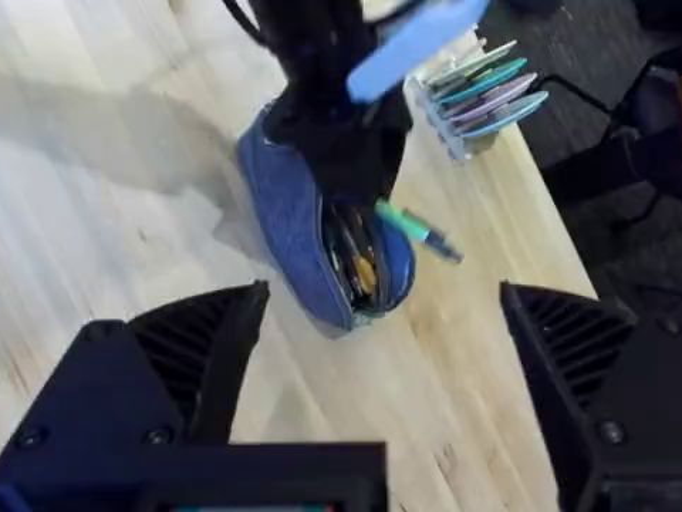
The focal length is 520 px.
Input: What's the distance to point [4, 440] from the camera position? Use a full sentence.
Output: The camera is separated from point [4, 440] by 408 millimeters.
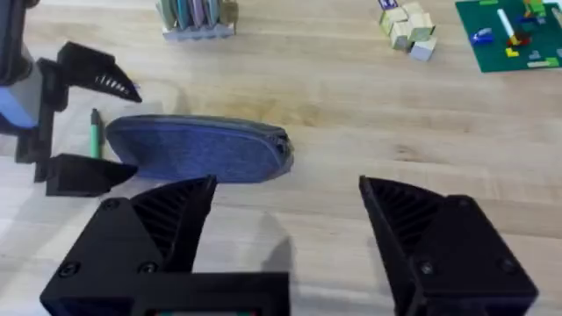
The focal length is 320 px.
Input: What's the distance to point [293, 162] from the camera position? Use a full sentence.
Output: The camera is separated from point [293, 162] by 466 millimeters.
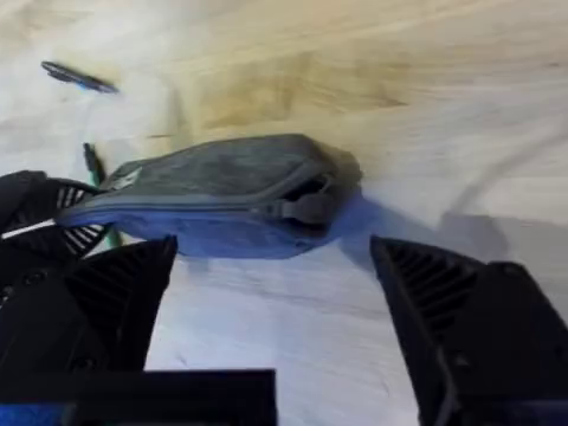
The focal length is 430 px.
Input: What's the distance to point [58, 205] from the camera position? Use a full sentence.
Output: The camera is separated from point [58, 205] by 323 millimeters.
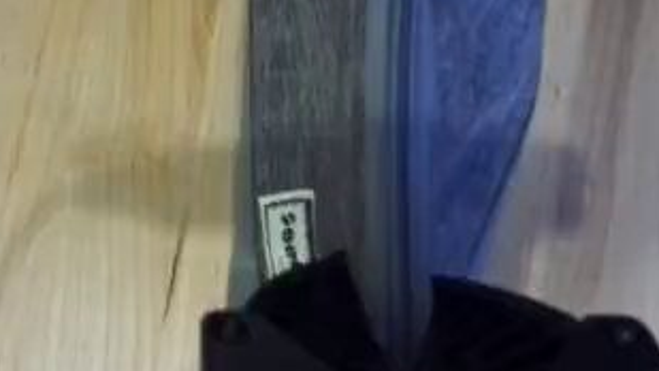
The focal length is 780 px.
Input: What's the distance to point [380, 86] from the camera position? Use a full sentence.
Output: The camera is separated from point [380, 86] by 180 millimeters.
